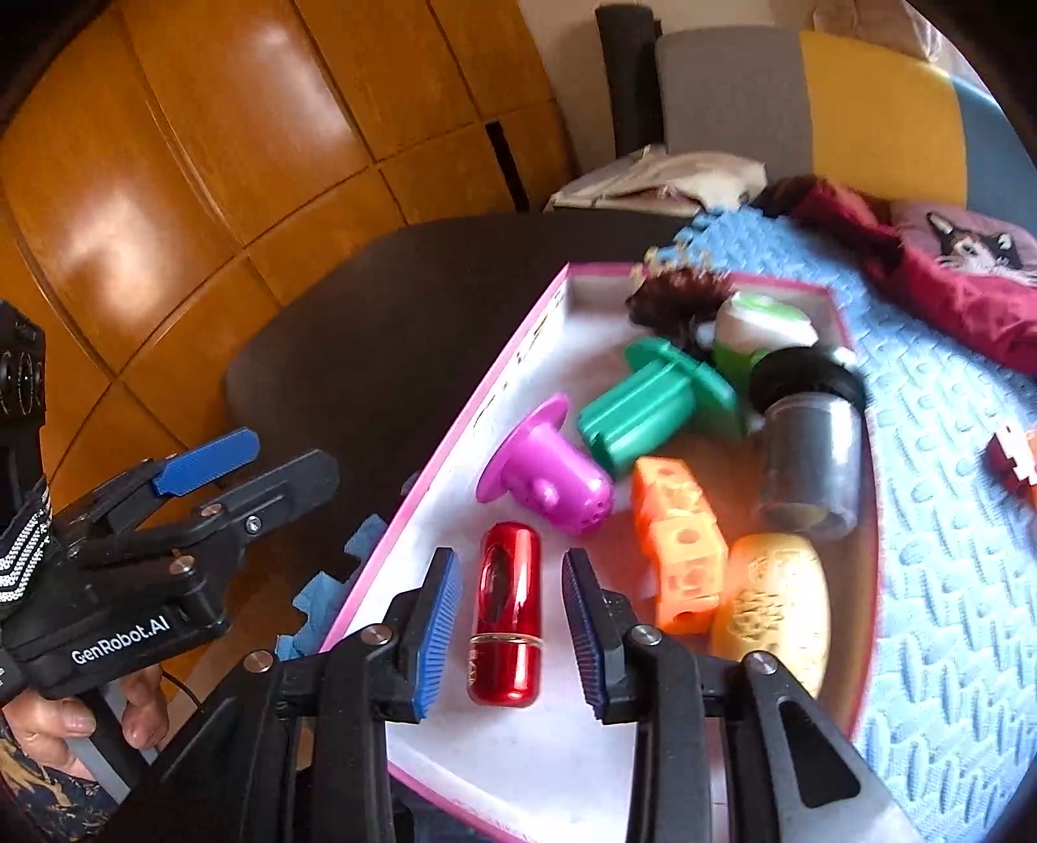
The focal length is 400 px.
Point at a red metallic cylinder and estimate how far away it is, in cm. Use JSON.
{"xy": [506, 617], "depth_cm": 13.1}
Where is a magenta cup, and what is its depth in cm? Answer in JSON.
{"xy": [551, 480], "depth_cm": 14.9}
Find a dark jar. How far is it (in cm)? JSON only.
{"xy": [811, 448], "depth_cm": 11.1}
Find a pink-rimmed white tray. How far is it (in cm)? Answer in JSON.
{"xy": [532, 746], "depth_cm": 11.7}
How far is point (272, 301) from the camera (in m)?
0.726
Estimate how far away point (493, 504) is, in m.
0.191
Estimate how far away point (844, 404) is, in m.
0.109
